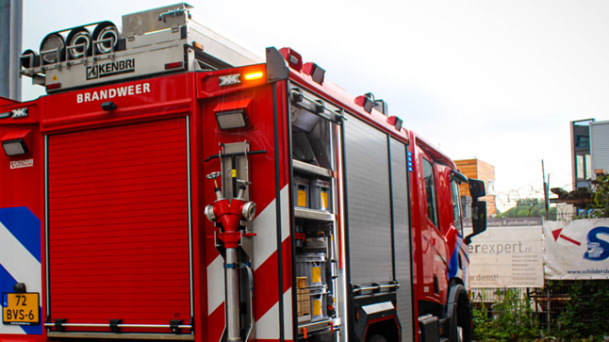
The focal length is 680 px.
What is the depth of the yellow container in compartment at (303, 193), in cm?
504.7
